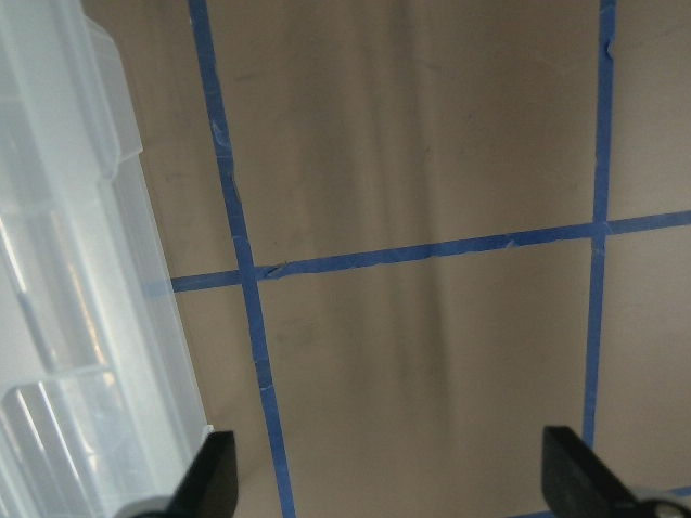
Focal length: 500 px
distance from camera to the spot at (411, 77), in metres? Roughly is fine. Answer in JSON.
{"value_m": 0.30}

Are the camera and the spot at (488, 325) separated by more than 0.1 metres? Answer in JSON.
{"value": true}

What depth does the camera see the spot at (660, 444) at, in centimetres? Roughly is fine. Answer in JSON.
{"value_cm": 39}

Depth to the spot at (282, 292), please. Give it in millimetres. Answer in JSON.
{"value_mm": 330}

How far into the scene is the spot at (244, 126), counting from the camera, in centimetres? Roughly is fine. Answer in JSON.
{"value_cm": 30}

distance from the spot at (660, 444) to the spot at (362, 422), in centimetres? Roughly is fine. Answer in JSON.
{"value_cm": 24}

